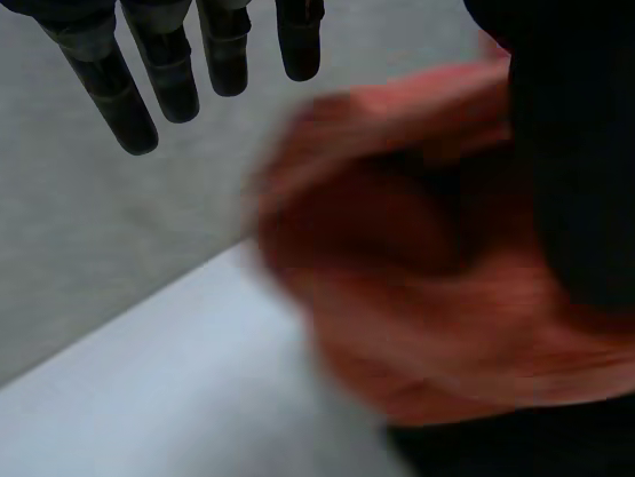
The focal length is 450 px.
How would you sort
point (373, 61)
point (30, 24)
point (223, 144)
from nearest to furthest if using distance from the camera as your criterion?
point (30, 24)
point (223, 144)
point (373, 61)

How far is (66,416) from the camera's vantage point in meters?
0.46

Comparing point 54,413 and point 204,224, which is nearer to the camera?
point 54,413

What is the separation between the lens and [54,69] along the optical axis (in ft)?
1.82

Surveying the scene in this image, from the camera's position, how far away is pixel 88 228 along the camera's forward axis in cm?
58.0

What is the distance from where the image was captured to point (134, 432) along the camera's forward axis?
0.43m

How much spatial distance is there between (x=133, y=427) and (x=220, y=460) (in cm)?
10.1

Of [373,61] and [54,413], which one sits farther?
[373,61]

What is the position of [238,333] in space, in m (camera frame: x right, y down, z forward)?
(-0.094, 0.114, 0.532)

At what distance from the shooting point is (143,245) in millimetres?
621

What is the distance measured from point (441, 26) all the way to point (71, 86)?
81.3cm

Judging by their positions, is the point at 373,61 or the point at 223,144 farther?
the point at 373,61

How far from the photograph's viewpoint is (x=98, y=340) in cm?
56.1

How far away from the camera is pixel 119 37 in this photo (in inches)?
23.70

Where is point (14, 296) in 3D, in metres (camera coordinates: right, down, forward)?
(-0.365, 0.070, 0.532)

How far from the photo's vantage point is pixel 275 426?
1.378 feet

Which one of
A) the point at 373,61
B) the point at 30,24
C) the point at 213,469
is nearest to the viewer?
the point at 213,469

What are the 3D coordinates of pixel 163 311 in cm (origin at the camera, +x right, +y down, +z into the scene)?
(-20.4, 9.7, 58.7)

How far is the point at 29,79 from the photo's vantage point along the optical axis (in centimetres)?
54.0

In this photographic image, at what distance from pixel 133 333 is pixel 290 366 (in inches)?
8.54

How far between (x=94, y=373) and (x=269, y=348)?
205 millimetres

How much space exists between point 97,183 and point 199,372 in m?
0.29

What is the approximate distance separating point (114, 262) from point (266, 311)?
22.0 centimetres
